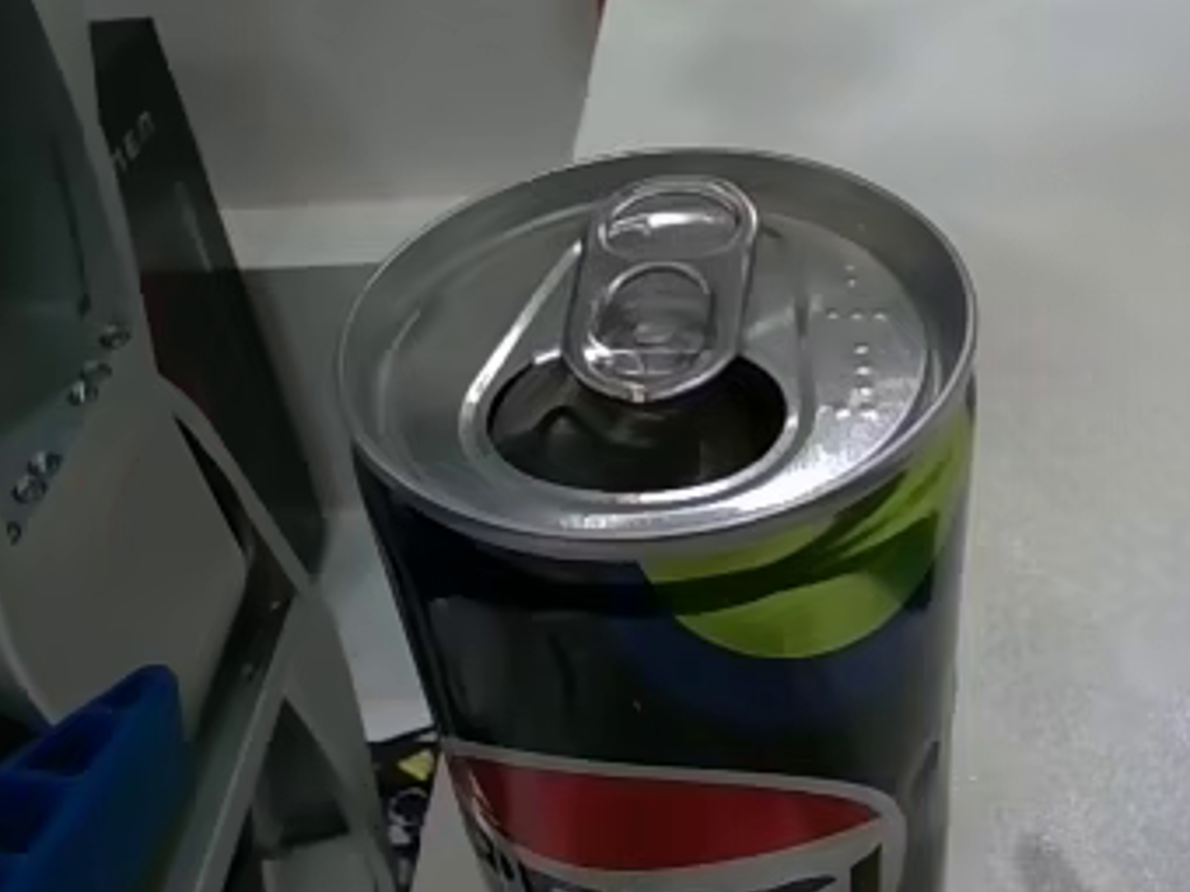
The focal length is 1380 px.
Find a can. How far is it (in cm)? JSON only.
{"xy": [673, 540], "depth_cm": 9.2}
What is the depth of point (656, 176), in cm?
12.7
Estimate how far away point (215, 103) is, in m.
1.176
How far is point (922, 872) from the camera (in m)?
0.130
